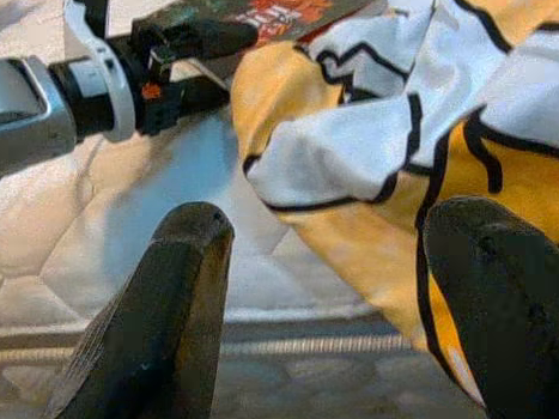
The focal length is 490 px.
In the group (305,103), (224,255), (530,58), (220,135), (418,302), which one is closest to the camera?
(224,255)

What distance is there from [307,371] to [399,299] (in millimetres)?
116

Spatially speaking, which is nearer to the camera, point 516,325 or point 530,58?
point 516,325

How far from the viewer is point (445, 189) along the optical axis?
0.218m

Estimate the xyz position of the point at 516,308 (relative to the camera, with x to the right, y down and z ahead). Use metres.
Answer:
(0.034, 0.014, 0.068)

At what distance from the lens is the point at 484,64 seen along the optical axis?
25.0 centimetres

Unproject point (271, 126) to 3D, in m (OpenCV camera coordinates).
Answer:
(-0.005, -0.050, 0.288)

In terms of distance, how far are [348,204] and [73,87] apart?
0.585 feet

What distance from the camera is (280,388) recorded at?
0.359 m

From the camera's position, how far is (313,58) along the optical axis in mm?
312

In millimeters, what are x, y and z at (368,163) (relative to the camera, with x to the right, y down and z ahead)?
(44, -23, 237)

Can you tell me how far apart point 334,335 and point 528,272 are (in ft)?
0.797

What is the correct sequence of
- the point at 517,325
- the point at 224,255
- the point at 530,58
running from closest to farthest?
1. the point at 517,325
2. the point at 224,255
3. the point at 530,58

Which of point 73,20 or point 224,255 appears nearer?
point 224,255

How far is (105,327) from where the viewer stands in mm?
66

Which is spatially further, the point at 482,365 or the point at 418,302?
the point at 418,302

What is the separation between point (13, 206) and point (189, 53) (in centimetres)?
19.6

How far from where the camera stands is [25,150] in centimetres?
28.0

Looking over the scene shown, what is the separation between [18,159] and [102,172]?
0.091 metres

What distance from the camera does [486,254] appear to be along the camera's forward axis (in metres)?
0.076

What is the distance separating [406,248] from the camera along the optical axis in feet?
0.813

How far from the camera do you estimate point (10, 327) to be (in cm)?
35.6

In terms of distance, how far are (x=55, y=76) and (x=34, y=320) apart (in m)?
0.173
